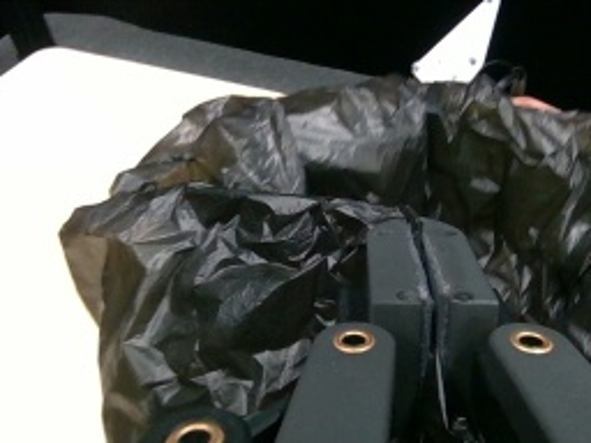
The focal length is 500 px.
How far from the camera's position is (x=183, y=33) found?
66.20 inches

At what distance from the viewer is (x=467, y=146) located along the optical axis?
0.746ft

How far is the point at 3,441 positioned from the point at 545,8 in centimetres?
123.6

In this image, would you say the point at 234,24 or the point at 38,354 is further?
the point at 234,24

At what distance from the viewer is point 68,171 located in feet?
1.663

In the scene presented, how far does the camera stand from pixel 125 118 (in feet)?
1.845

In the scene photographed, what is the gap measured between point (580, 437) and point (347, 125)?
0.657 ft

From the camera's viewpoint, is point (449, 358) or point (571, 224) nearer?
point (449, 358)

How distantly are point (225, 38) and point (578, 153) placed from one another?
60.81 inches

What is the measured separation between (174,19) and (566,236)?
1661 mm

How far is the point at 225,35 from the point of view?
1603mm

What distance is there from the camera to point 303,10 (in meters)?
1.403

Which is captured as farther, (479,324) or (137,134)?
(137,134)

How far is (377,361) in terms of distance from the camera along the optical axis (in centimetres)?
6.8

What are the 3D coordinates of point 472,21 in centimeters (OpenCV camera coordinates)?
(13.7, -15.6, 37.6)

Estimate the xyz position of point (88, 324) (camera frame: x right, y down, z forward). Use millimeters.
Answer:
(-149, 75, 390)

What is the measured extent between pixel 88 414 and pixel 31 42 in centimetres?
177.5

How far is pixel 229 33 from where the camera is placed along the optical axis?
158.8 cm

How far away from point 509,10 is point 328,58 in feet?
1.747

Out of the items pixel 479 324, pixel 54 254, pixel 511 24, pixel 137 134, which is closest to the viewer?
pixel 479 324

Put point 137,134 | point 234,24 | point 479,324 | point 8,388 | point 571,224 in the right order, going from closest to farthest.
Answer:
point 479,324, point 571,224, point 8,388, point 137,134, point 234,24

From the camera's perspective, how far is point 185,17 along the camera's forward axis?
1626 millimetres

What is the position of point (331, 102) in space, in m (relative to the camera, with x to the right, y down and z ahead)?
(0.018, -0.058, 0.245)
